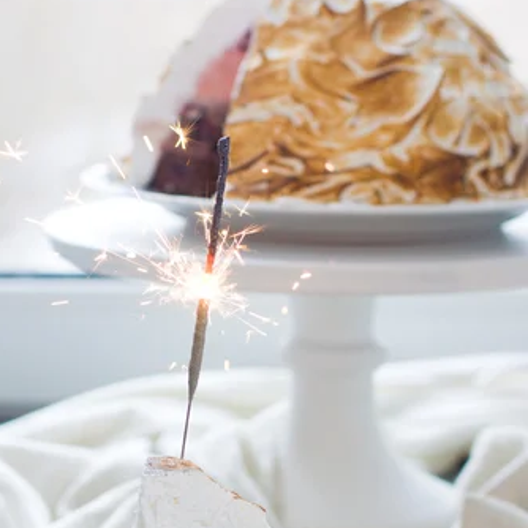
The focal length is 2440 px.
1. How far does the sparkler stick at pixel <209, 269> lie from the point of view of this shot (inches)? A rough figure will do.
35 in
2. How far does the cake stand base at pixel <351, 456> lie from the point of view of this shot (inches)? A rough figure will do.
47 in
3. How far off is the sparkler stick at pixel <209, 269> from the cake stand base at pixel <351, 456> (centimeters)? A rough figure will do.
34 cm
